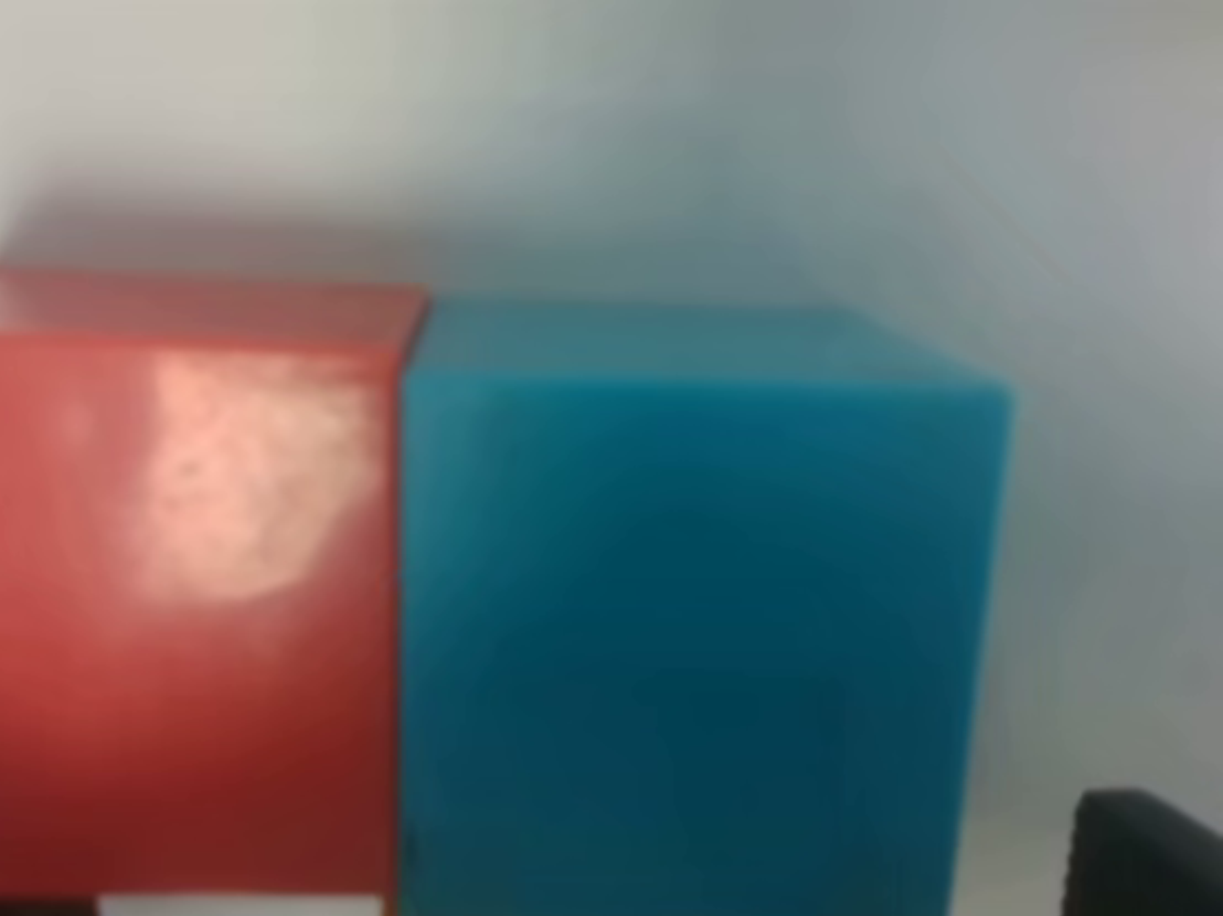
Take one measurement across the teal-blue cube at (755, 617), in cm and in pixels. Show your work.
True span ≈ 4.1 cm
Opposite edges: (403, 608), (983, 623)
Apparent span = √((983 − 403)² + (623 − 608)²) = 580 px
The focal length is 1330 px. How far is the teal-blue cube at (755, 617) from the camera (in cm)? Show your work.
Depth = focal length × true span ÷ apparent span = 1330 × 4.1 ÷ 580 = 9.4 cm
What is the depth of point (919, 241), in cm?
12.5
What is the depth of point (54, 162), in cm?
12.4
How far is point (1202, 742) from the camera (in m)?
0.137
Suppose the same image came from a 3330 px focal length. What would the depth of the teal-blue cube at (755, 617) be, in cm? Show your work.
Depth = focal length × true span ÷ apparent span = 3330 × 4.1 ÷ 580 = 23.5 cm
